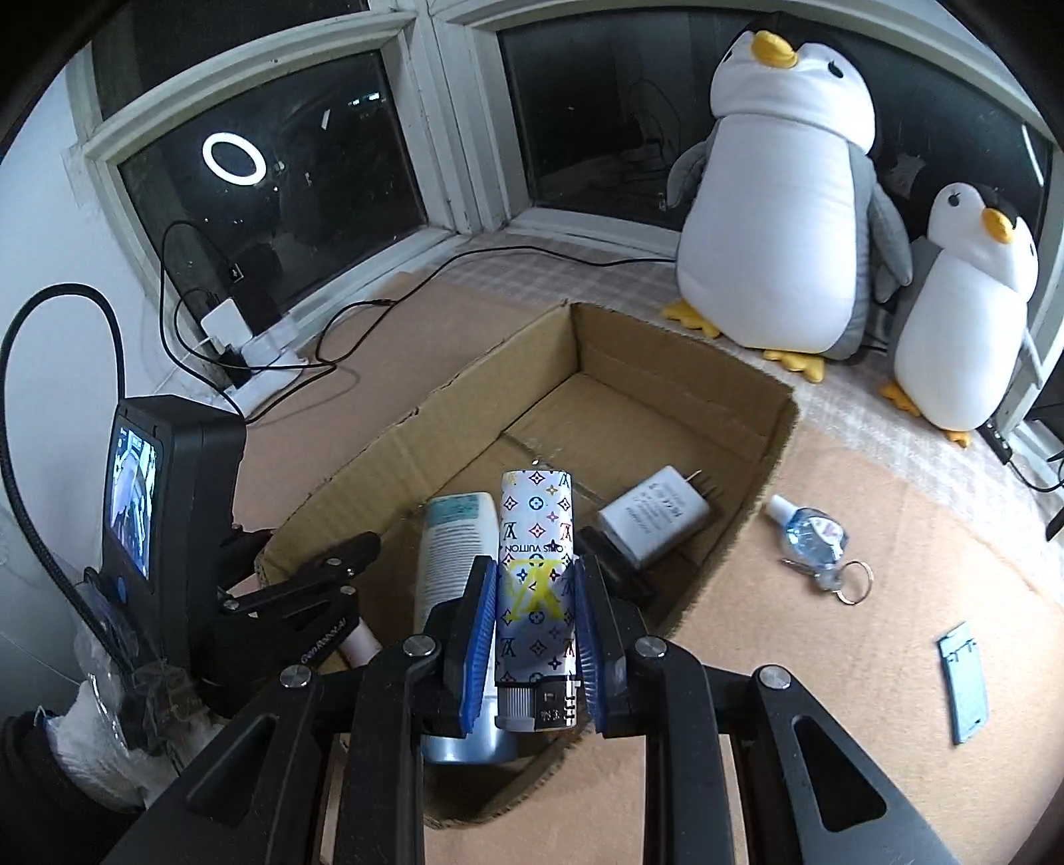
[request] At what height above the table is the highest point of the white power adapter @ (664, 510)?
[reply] ~0.032 m
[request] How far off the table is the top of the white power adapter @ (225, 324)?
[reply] ~0.104 m
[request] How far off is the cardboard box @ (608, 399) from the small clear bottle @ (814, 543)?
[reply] ~0.167 m
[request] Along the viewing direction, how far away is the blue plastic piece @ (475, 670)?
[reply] ~0.077 m
